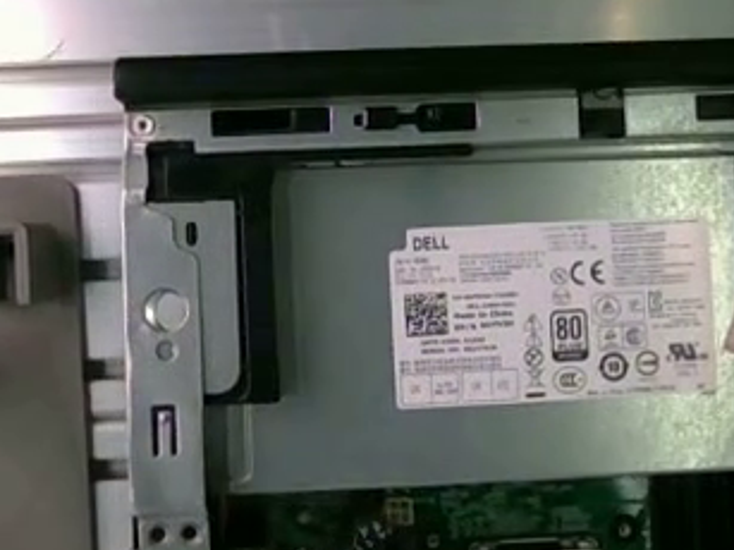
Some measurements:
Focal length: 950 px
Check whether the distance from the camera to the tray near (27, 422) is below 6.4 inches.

No.

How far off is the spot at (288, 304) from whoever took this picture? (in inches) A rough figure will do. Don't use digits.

Nine inches.

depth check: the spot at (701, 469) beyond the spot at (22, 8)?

No.

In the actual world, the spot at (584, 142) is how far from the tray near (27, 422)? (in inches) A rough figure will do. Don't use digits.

Ten inches.

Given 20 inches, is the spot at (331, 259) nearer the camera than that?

Yes.

